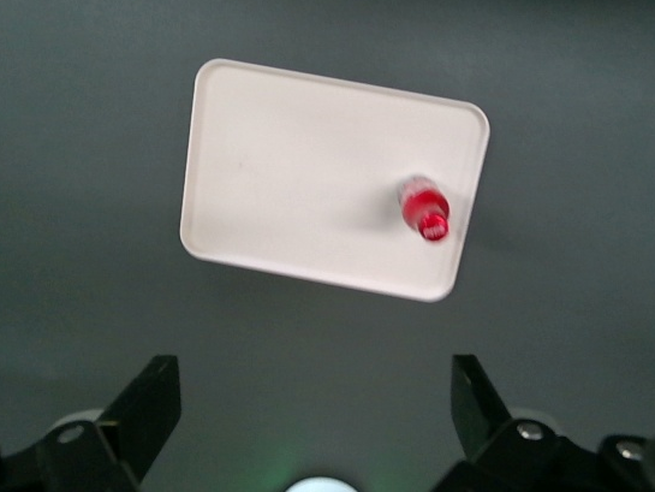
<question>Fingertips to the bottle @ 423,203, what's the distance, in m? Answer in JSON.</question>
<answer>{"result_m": 0.354}</answer>
